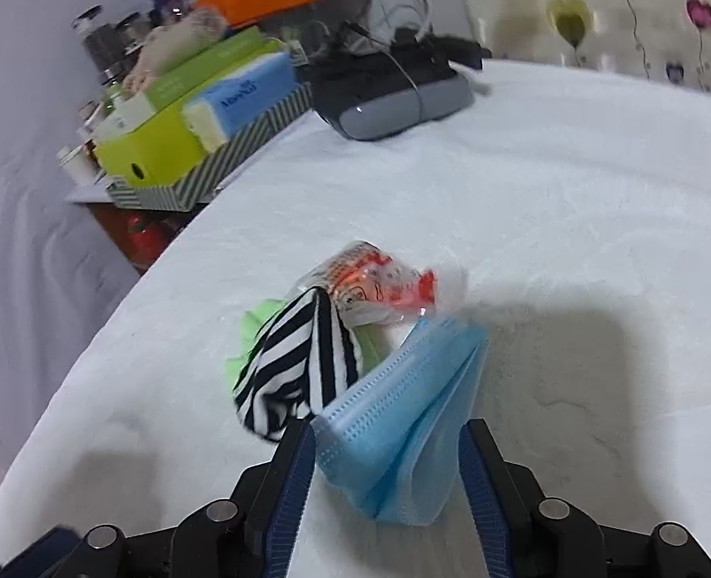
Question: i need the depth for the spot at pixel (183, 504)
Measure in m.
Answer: 0.170 m

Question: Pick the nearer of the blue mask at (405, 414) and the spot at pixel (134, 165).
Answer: The blue mask at (405, 414)

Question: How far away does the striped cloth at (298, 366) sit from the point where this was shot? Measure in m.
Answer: 0.148 m

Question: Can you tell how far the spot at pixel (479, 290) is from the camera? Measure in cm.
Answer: 20.2 cm

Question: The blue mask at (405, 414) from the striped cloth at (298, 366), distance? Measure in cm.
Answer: 4.3 cm

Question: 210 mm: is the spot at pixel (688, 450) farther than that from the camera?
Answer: No

